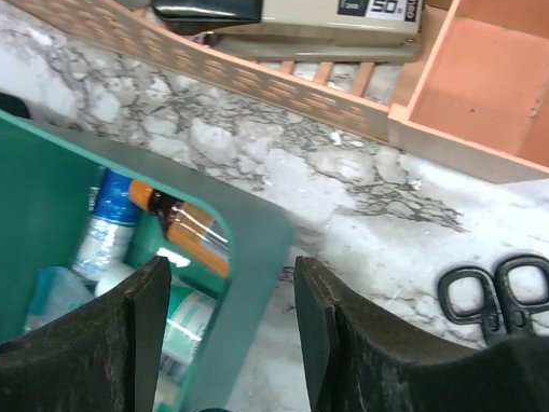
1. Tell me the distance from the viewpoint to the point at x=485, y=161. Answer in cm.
approx. 18.4 centimetres
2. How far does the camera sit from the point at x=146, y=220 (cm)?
approx. 29.7 centimetres
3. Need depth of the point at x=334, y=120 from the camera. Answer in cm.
approx. 24.5 centimetres
